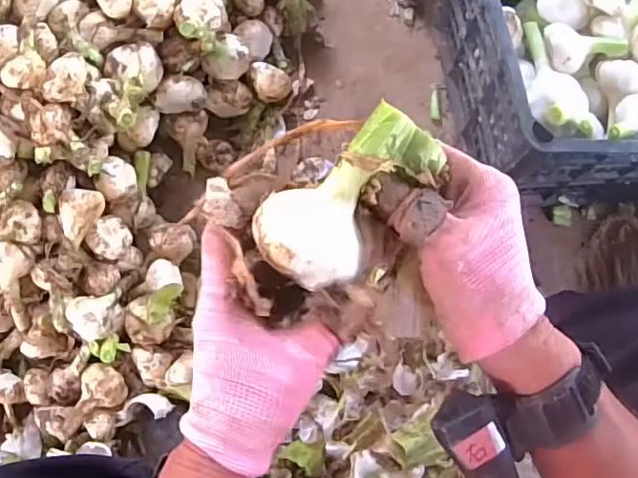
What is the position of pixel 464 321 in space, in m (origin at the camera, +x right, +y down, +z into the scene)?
(0.076, 0.041, 0.295)

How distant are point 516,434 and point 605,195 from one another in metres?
0.547

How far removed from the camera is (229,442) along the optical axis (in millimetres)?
276

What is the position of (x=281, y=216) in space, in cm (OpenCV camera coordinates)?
(-1.9, -1.1, 29.8)

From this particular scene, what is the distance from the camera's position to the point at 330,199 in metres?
0.303

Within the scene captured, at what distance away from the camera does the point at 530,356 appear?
290 mm

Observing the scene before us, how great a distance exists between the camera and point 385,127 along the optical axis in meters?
0.294

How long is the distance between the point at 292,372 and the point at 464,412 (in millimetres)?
98

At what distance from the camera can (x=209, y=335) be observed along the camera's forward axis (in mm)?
293

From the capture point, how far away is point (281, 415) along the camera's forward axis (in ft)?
0.921

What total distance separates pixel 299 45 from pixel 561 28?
34.6 cm

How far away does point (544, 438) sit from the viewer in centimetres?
29.2

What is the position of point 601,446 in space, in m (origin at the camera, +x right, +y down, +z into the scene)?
(0.160, 0.109, 0.282)

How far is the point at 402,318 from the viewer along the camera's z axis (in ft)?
1.052

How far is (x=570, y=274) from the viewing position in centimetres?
73.1
